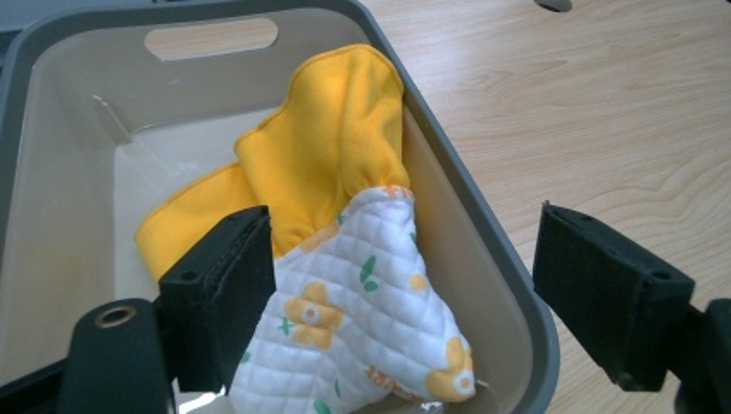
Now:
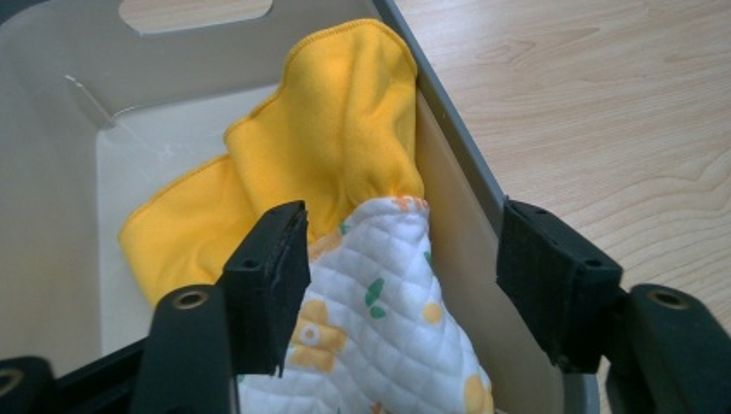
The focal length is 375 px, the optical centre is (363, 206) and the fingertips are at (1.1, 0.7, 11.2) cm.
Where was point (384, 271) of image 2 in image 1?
[376, 249]
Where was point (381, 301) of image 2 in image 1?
[374, 275]
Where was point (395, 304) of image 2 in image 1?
[386, 276]
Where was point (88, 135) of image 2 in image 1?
[108, 149]
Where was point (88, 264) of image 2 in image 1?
[105, 262]
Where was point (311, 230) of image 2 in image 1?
[311, 224]
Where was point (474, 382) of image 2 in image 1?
[455, 343]
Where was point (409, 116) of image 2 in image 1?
[397, 123]
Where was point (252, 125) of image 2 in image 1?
[260, 135]
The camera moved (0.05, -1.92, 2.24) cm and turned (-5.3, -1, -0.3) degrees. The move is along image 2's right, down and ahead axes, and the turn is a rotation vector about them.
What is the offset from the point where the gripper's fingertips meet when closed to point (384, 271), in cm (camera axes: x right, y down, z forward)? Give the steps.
Same point in image 1: (376, 249)
Lens distortion: small
Corrected for the turn = (376, 249) rotated by (5.3, 1, 0.3) degrees = (382, 214)
Parallax in y = 214 − 271 = -57 px
Pixels from centre = 214 − 206 = 8 px
Depth = (focal length × move down − pixels from centre × move ahead) / parallax = (375 × (-1.92) − 8 × 2.24) / (-57) = (-720 − 17.92) / (-57) = -737.92 / (-57) = 12.9 cm
Right of the camera = (x − centre x) × depth / focal length = (384 − 363) × 12.9 / 375 = 0.7 cm
Down from the camera = (y − centre y) × depth / focal length = (271 − 206) × 12.9 / 375 = 2.2 cm
From the fingertips = (right, down, depth) − fingertips = (0.7, 2.2, 12.9) − (1.1, 0.7, 11.2) = (-0.4, 1.5, 1.7) cm
Between the fingers? no
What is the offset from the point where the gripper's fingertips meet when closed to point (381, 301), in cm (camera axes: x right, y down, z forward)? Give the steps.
Same point in image 1: (374, 275)
Lens distortion: small
Corrected for the turn = (374, 275) rotated by (5.3, 1, 0.3) degrees = (380, 240)
Parallax in y = 240 − 301 = -61 px
Pixels from centre = 240 − 206 = 34 px
Depth = (focal length × move down − pixels from centre × move ahead) / parallax = (375 × (-1.92) − 34 × 2.24) / (-61) = (-720 − 76.16) / (-61) = -796.16 / (-61) = 13.1 cm
Right of the camera = (x − centre x) × depth / focal length = (381 − 363) × 13.1 / 375 = 0.6 cm
Down from the camera = (y − centre y) × depth / focal length = (301 − 206) × 13.1 / 375 = 3.3 cm
From the fingertips = (right, down, depth) − fingertips = (0.6, 3.3, 13.1) − (1.1, 0.7, 11.2) = (-0.5, 2.6, 1.9) cm
Between the fingers? no
